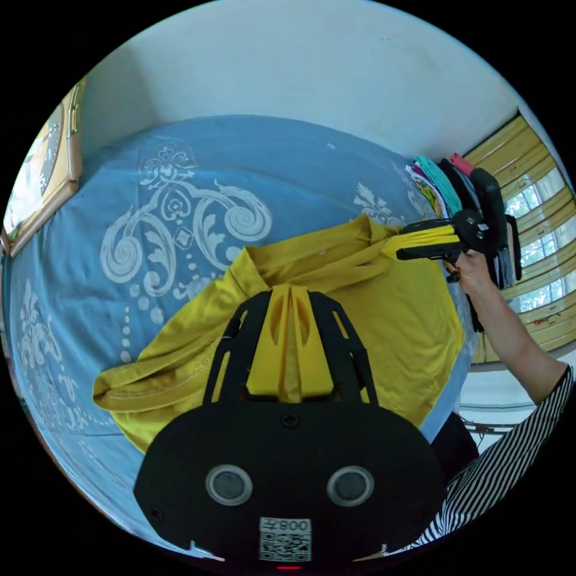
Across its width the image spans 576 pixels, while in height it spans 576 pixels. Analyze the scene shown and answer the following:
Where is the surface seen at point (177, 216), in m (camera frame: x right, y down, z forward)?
(-0.223, -0.150, 0.269)

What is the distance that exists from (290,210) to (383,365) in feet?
1.359

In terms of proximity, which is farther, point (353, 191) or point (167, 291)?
point (353, 191)

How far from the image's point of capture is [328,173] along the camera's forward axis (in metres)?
0.444

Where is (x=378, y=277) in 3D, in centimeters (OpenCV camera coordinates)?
(21.9, -3.9, 38.4)

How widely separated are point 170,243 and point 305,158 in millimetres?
453

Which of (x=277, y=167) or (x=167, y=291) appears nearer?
(x=167, y=291)

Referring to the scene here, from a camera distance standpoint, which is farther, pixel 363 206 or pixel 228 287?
pixel 363 206

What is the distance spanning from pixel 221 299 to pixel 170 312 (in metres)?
0.095

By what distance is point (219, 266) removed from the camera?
28.2 centimetres

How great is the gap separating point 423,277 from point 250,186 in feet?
1.934

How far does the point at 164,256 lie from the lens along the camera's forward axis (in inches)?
9.81

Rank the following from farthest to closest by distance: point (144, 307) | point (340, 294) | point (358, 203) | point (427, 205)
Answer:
point (427, 205) > point (358, 203) > point (340, 294) > point (144, 307)

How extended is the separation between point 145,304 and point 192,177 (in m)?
0.294

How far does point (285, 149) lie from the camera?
40.8 cm

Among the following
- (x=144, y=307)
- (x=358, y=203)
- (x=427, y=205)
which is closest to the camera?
(x=144, y=307)

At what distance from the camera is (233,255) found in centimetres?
29.4

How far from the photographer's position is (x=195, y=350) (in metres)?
0.214

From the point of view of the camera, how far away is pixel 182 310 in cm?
23.2

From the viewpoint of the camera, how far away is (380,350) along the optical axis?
339 millimetres

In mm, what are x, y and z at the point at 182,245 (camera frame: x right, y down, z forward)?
(-199, -88, 264)

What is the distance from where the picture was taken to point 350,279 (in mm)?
347

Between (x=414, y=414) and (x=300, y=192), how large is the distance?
2.320ft
